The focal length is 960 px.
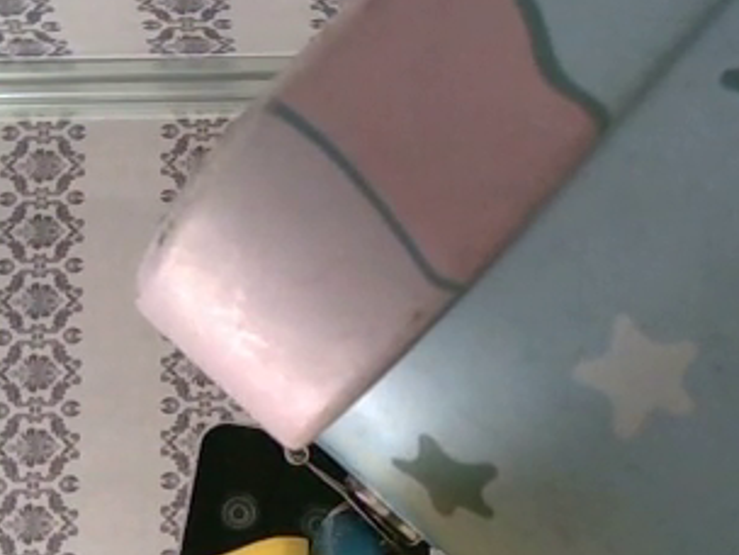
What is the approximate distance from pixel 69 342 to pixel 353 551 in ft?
2.28

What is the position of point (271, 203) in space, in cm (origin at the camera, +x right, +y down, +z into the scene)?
(-0.7, -0.5, 7.3)

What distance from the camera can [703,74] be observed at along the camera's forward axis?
68 mm

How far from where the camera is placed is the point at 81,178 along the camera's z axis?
81.1 centimetres

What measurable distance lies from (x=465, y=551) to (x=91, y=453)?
0.71 meters

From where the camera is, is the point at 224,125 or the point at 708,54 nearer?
the point at 708,54

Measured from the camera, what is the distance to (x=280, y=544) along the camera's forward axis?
124mm

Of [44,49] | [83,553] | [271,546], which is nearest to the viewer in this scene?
[271,546]

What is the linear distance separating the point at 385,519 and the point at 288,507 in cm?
8.9

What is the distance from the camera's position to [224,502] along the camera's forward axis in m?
0.21

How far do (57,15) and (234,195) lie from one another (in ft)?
2.42

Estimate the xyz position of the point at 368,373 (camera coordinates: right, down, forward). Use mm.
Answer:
(0, 7, 74)

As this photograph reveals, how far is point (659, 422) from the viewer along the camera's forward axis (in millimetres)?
68

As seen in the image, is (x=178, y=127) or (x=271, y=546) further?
(x=178, y=127)

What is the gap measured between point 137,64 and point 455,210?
789 millimetres

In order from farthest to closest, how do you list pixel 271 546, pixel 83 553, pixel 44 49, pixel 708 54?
pixel 44 49 > pixel 83 553 > pixel 271 546 > pixel 708 54

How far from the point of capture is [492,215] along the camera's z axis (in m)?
0.07

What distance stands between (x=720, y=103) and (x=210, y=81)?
78.7 centimetres

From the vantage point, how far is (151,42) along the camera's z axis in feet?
2.60

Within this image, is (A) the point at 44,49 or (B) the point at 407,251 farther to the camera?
(A) the point at 44,49

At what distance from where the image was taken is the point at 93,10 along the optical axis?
0.75 m

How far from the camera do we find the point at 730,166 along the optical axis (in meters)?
0.07

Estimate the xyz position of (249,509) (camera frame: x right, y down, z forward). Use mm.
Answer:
(-27, 53, 213)
